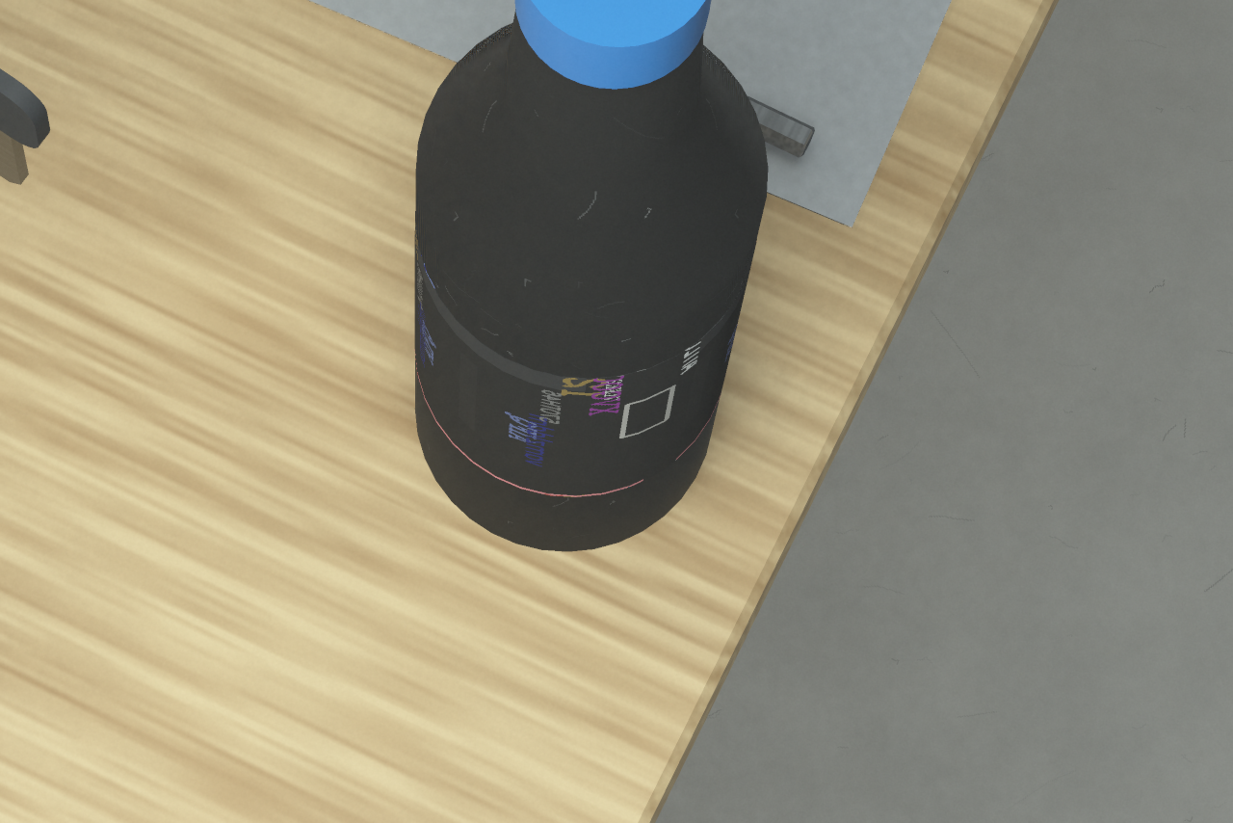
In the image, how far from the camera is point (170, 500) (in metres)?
0.852

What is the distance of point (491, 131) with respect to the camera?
0.697 m

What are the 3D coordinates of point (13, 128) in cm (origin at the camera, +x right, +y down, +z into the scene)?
(-10.6, -5.0, 75.2)

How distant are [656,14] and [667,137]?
0.046 metres

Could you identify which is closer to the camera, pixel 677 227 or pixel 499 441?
pixel 677 227

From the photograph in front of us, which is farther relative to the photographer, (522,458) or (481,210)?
(522,458)

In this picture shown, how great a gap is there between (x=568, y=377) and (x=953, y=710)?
910 millimetres

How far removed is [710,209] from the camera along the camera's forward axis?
0.708 meters

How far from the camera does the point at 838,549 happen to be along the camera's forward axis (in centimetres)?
165.0

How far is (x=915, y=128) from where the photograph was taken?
88.2 centimetres

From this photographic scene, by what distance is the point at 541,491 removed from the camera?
813mm

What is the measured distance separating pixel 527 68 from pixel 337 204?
212mm

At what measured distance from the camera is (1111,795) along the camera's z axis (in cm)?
162.7

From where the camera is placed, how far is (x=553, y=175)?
689mm

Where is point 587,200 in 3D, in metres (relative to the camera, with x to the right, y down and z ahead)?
(-0.005, -0.034, 0.692)

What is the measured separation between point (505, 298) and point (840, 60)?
0.614 ft
